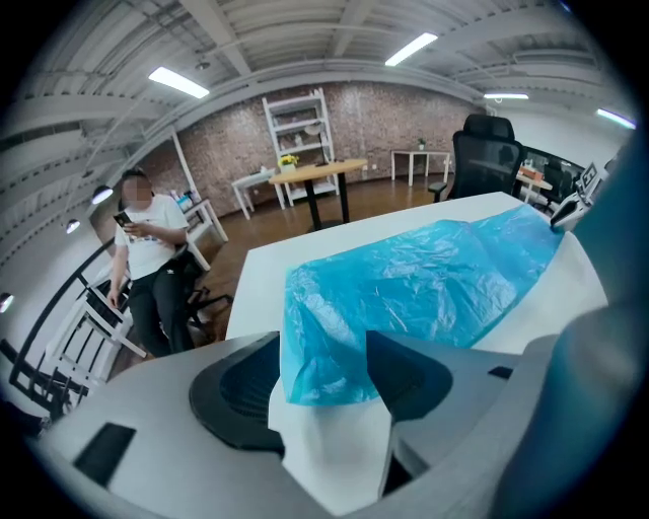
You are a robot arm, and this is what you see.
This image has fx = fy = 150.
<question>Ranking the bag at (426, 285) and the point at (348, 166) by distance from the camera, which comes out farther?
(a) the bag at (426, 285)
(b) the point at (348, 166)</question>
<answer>b</answer>
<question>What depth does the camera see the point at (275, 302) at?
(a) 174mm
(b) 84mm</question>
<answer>a</answer>
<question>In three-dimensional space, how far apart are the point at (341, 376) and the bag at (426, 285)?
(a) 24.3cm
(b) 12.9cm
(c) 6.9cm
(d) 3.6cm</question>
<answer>b</answer>
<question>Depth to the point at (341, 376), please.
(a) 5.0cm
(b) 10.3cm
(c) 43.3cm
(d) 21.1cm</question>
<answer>b</answer>
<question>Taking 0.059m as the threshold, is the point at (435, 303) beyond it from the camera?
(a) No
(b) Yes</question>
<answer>b</answer>
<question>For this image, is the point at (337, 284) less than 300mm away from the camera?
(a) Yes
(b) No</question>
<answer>a</answer>
